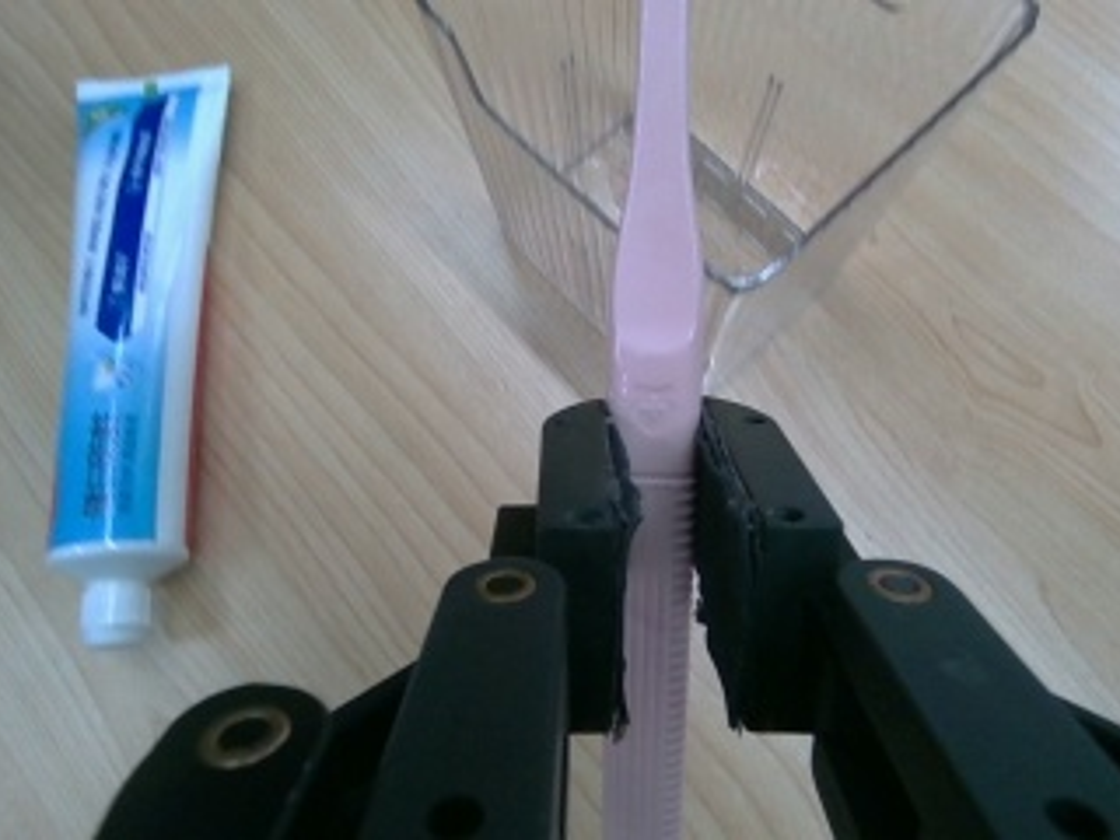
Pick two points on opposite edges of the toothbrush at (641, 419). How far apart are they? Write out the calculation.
Real size ≈ 1.1 cm
Endpoints: (612, 419), (696, 420)
Size in the image = √((696 − 612)² + (420 − 419)²) = 84 px
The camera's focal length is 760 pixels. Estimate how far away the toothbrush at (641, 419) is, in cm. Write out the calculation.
Distance from the camera = focal length × real size ÷ size in the image = 760 × 1.1 ÷ 84 = 10.0 cm
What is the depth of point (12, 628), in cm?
24.4
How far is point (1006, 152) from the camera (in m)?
0.279
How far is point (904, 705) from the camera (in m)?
0.057
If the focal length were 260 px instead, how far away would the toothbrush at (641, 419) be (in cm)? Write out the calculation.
Distance from the camera = focal length × real size ÷ size in the image = 260 × 1.1 ÷ 84 = 3.4 cm
